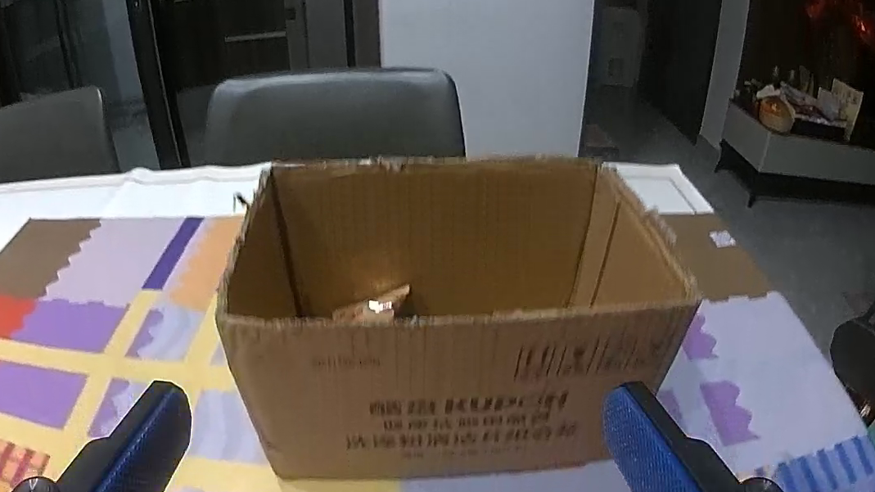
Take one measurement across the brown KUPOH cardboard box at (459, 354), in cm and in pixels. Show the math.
Real span: about 19.9 cm
Edges: (451, 160), (465, 472)
Span in the image = sqrt((465 - 451)^2 + (472 - 160)^2) = 312 px
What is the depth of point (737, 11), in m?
1.871
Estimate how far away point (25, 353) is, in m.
0.384
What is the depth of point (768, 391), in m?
0.323
